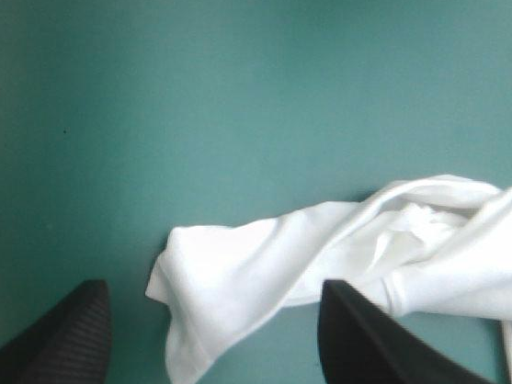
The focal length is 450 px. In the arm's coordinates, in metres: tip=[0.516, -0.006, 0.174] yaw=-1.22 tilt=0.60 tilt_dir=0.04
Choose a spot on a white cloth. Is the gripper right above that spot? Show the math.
White cloth: at (425, 244)
Where the gripper would land: (184, 303)
Gap right in the image ≈ 0.100 m
Gap up in the image ≈ 0.021 m
Image right, in the arm's axes = (cos(yaw), sin(yaw)) = (cos(-1.22), sin(-1.22)) = (0.344, -0.939)
Image up, in the arm's axes = (-sin(yaw), cos(yaw)) = (0.939, 0.344)
Move = gap right × image right + gap up × image up = 0.100 × (0.344, -0.939) + 0.021 × (0.939, 0.344) = (0.054, -0.087) m
Target = tip + move = (0.516, -0.006) + (0.054, -0.087) = (0.570, -0.093) m
Length of the move = √(0.054² + (-0.087)²) = 0.102 m
Lined up (within 0.02 m)? 0.102 ≥ 0.02, so no
